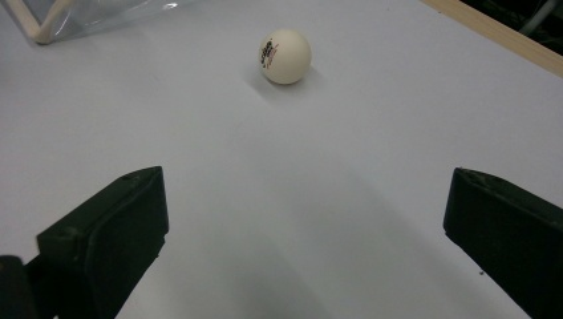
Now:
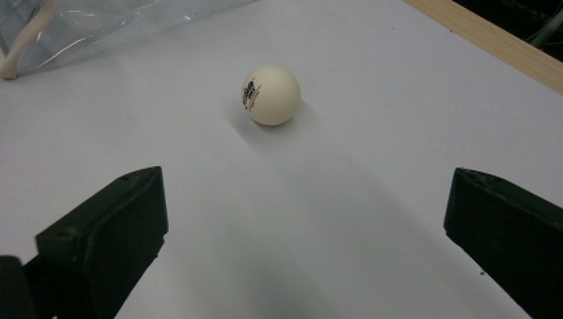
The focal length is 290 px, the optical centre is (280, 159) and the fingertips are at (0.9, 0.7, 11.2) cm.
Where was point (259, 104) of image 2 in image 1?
[276, 62]
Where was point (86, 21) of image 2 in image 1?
out of view
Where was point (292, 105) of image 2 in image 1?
[304, 66]
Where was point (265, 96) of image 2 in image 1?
[281, 56]
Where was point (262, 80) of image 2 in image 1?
[279, 40]
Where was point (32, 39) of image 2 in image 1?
[63, 10]
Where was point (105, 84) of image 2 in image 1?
[132, 50]
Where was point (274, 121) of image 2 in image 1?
[287, 80]
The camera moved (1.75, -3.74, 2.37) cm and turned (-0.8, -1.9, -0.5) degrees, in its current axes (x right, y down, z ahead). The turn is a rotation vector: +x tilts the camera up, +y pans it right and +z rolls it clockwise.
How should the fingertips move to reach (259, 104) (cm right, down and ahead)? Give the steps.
Same point in image 1: (276, 62)
Lens distortion: small
Without the rotation = (276, 62) rotated by (0.8, 1.9, 0.5) degrees = (286, 57)
Parallax in y = 57 - 104 = -47 px
Pixels from centre = 57 - 159 = -102 px
Depth = (focal length * move down - pixels from centre * move ahead) / parallax = (290 * (-3.74) - (-102) * 2.37) / (-47) = (-1084.6 - (-241.74)) / (-47) = -842.86 / (-47) = 17.9 cm
Right of the camera = (x - centre x) * depth / focal length = (259 - 280) * 17.9 / 290 = -1.3 cm
Down from the camera = (y - centre y) * depth / focal length = (104 - 159) * 17.9 / 290 = -3.4 cm
Offset = (right, down, depth) - fingertips = (-1.3, -3.4, 17.9) - (0.9, 0.7, 11.2) = (-2.2, -4.1, 6.7) cm
Would closing now pinch that exact spot? no
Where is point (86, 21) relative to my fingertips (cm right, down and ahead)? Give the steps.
Same point in image 1: out of view, so can't triangulate
Estimated depth ~ 25.1 cm
Right of the camera ~ -17.0 cm
Down from the camera ~ -12.0 cm
Offset = (right, down, depth) - fingertips = (-17.0, -12.0, 25.1) - (0.9, 0.7, 11.2) = (-17.9, -12.7, 13.9) cm
Would closing now pinch that exact spot? no
